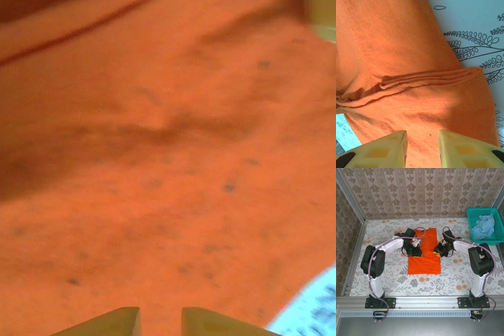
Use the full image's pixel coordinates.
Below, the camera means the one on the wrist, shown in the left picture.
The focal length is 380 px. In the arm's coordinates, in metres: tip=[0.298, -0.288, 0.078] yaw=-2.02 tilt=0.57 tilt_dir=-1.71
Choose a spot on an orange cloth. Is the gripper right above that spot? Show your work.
Orange cloth: at (85, 147)
Spot straight below the gripper: (88, 249)
Gap right in the picture ≈ 0.001 m
Gap up in the picture ≈ 0.037 m
Picture right, in the arm's axes = (cos(yaw), sin(yaw)) = (cos(-2.02), sin(-2.02)) = (-0.434, -0.901)
Picture up, in the arm's axes = (-sin(yaw), cos(yaw)) = (0.901, -0.434)
Move = gap right × picture right + gap up × picture up = 0.001 × (-0.434, -0.901) + 0.037 × (0.901, -0.434) = (0.033, -0.017) m
New position = tip + move = (0.298, -0.288) + (0.033, -0.017) = (0.331, -0.305) m
Distance to move = √(0.033² + (-0.017)²) = 0.037 m
Lined up (within 0.02 m)? 0.037 ≥ 0.02, so no
